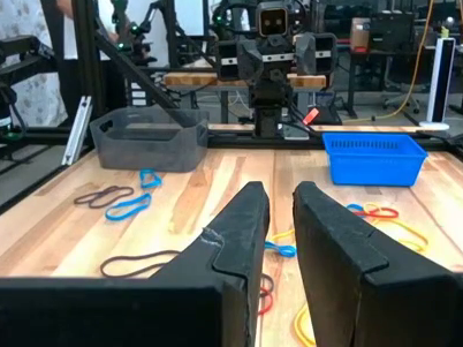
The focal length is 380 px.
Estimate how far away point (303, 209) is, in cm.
9.0
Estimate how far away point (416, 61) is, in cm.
356.6
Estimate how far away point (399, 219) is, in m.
0.494
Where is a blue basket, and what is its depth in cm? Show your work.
Pixel: (374, 158)
Endpoints: (329, 158), (423, 160)
Size in pixels = sqrt((423 - 329)^2 + (160 - 158)^2) = 94 px
True size: about 14.1 cm
Depth = focal length * true size / size in pixels = 380 * 14.1 / 94 = 57.0 cm
